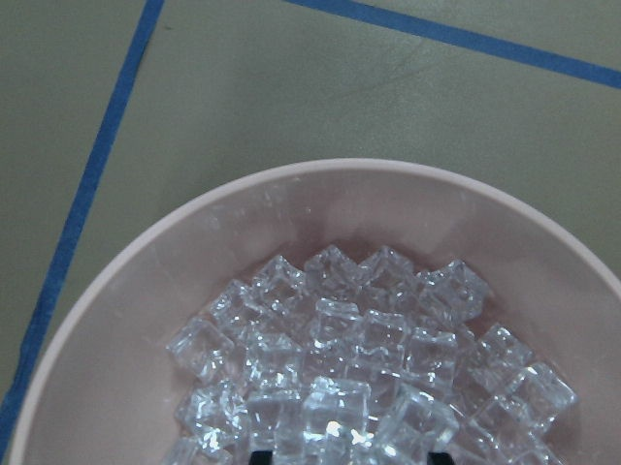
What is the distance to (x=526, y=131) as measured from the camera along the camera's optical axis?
0.793 ft

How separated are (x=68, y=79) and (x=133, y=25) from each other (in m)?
0.046

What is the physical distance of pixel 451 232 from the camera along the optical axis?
165mm

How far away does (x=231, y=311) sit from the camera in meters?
0.194

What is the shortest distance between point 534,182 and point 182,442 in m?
0.213

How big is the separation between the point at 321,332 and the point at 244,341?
3.3cm

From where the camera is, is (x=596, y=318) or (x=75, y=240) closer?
(x=596, y=318)

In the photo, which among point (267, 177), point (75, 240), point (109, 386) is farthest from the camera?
point (75, 240)

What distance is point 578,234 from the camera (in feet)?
0.772

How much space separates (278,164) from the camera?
0.782ft

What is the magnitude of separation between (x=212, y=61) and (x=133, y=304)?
0.487 ft

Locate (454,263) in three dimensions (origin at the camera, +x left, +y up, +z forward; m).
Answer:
(-0.057, -0.013, 0.180)

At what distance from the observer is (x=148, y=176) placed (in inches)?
9.36

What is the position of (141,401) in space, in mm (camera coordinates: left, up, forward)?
(68, -68, 179)

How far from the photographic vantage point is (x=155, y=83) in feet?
0.800

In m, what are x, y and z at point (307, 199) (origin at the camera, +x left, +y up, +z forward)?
(0.002, 0.011, 0.159)

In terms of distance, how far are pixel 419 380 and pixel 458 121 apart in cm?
13.8

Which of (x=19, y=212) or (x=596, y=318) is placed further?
(x=19, y=212)

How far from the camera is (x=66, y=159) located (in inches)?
9.42

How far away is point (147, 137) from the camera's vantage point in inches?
9.46

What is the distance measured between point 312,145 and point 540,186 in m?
0.123

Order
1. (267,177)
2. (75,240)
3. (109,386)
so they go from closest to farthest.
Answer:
(267,177) → (109,386) → (75,240)

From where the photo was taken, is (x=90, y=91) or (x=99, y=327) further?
(x=90, y=91)
